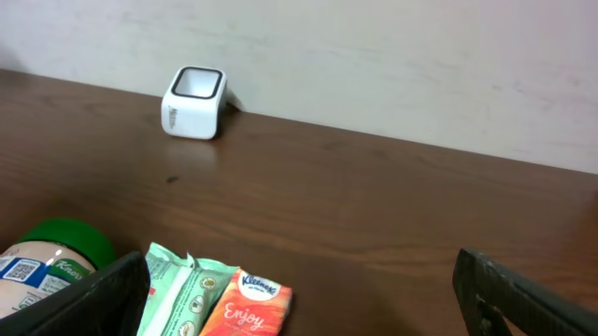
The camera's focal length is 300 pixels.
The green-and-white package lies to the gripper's left.
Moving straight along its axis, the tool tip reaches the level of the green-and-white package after four inches.
